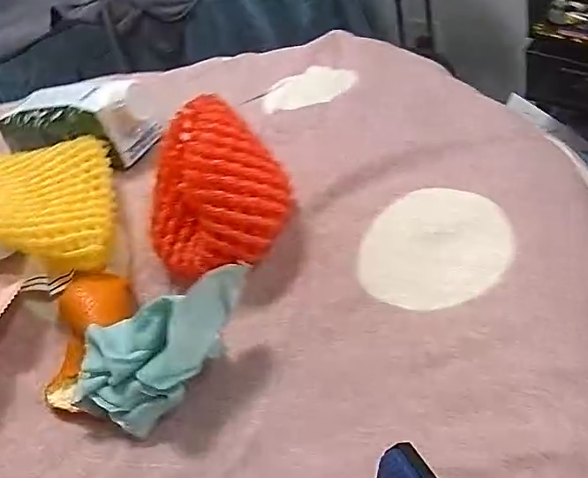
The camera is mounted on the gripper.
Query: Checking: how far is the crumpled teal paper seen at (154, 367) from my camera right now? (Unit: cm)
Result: 19.2 cm
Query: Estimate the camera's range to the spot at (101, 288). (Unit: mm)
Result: 255 mm
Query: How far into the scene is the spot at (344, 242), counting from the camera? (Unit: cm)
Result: 24.0 cm
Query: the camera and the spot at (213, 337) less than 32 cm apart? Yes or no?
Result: yes
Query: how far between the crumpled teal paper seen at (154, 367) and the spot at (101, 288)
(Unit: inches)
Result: 3.2 in
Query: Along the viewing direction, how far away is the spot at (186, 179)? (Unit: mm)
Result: 238 mm
